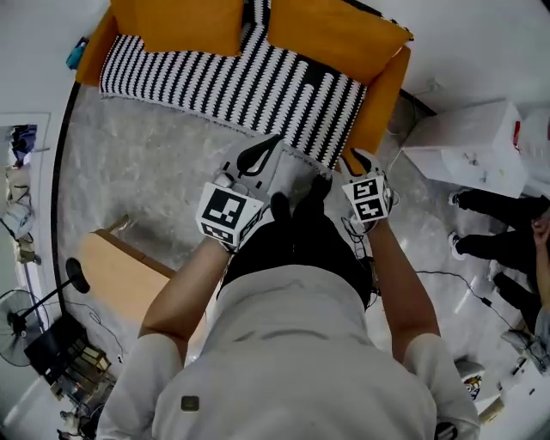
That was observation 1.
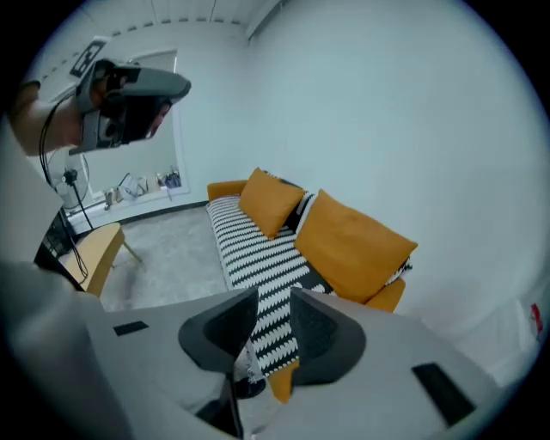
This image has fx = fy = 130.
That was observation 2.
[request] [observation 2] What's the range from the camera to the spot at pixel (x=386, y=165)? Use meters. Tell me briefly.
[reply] Maybe 0.476 m.
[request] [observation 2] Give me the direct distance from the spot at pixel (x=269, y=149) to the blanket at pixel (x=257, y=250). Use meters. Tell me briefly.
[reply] Somewhere around 1.143 m.
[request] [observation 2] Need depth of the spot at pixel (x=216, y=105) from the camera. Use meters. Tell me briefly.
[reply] 1.455 m or so.
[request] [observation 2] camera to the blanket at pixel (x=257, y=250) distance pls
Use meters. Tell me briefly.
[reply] 0.765 m or so.
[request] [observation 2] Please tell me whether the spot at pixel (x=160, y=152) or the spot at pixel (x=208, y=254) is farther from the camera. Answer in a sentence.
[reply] The spot at pixel (x=160, y=152) is deeper.
